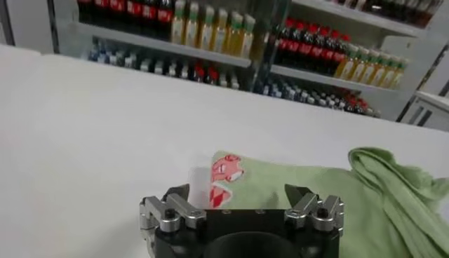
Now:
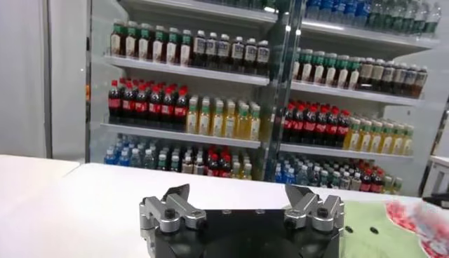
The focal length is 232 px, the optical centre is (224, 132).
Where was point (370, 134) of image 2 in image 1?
[364, 64]
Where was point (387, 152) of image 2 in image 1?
[376, 84]
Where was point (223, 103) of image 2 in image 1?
[214, 11]
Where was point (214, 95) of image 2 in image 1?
[204, 2]
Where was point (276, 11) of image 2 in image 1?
out of view
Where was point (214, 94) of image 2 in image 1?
[204, 1]
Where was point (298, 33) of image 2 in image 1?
out of view
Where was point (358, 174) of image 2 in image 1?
[342, 104]
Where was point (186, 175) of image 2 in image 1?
[170, 79]
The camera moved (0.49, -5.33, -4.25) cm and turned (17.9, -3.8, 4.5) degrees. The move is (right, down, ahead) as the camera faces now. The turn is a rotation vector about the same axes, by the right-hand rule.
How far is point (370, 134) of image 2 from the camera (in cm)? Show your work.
In image 1: (364, 64)
Lens distortion: small
Corrected for the turn = (364, 64) rotated by (-17.9, 3.8, -4.5) degrees = (375, 126)
Shift in y = 126 - 134 = -8 px, too small to triangulate
Depth by eye ≈ 140.8 cm
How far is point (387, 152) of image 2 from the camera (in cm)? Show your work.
In image 1: (376, 84)
Lens distortion: small
Corrected for the turn = (376, 84) rotated by (-17.9, 3.8, -4.5) degrees = (394, 144)
Shift in y = 144 - 152 = -8 px, too small to triangulate
Depth by eye ≈ 144.3 cm
